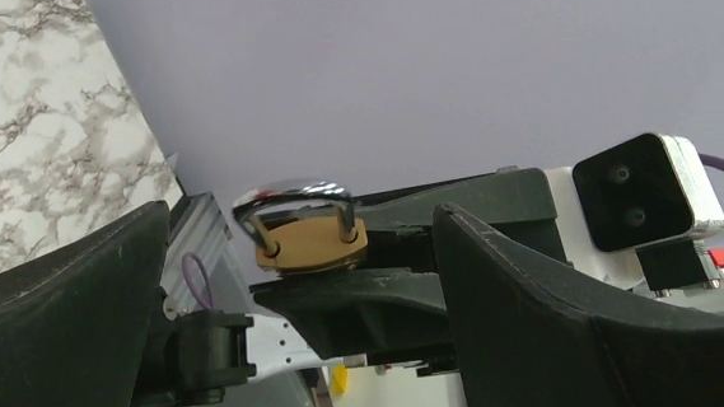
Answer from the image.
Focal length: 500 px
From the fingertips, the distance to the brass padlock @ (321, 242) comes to 18mm.
